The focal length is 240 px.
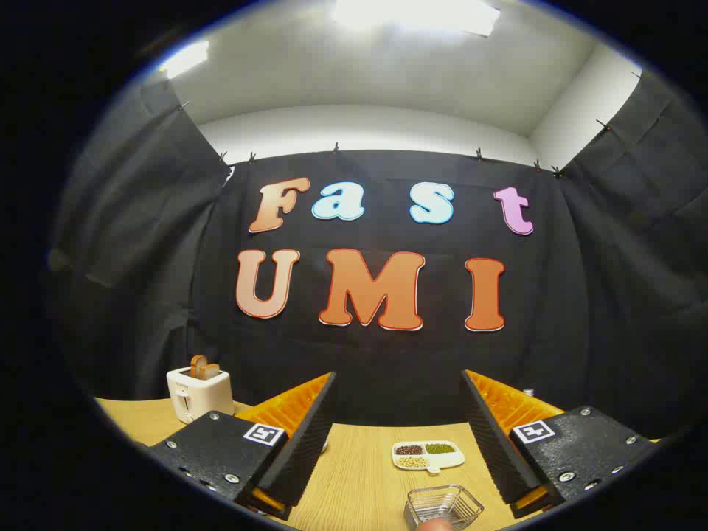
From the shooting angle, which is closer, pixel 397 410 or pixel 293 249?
pixel 397 410

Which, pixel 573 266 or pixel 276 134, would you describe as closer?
pixel 573 266

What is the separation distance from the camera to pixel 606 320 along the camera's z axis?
1.793ft

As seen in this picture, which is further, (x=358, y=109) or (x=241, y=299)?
(x=358, y=109)

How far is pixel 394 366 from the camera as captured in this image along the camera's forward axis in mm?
673

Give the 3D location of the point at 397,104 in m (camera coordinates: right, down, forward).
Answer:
(0.284, -1.645, 1.664)

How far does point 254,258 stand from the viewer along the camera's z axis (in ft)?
2.876

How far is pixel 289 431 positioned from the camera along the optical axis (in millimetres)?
79

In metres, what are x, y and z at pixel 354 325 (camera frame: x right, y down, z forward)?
(-0.003, 0.213, 0.734)

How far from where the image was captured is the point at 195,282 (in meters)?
0.879

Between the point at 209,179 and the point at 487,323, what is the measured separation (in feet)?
4.581

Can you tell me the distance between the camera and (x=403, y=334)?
705 millimetres

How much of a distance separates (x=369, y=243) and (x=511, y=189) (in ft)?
2.321

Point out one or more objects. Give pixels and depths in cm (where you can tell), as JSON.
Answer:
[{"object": "small white divided dish", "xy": [430, 456], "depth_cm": 32.3}, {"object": "wooden table", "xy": [358, 479]}, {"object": "white toaster", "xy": [199, 394]}]

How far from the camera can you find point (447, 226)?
2.685ft

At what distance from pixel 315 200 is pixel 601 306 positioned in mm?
1310

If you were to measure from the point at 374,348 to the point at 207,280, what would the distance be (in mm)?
734

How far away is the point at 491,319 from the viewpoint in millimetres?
687
